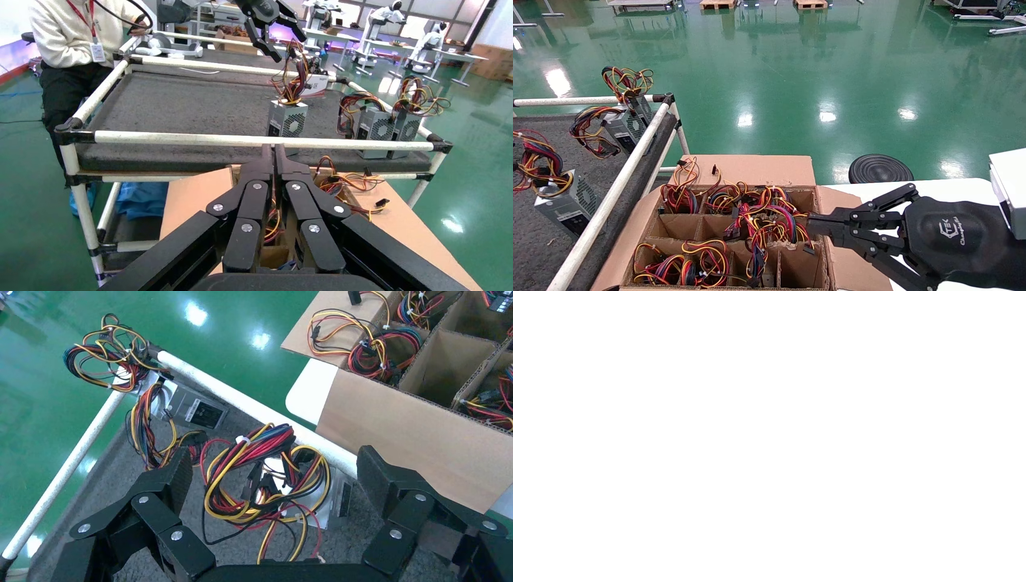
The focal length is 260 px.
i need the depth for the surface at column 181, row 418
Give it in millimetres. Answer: 482
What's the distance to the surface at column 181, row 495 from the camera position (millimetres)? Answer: 134
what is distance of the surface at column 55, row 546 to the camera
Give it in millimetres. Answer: 673
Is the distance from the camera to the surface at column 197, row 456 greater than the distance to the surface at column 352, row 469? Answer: Yes.
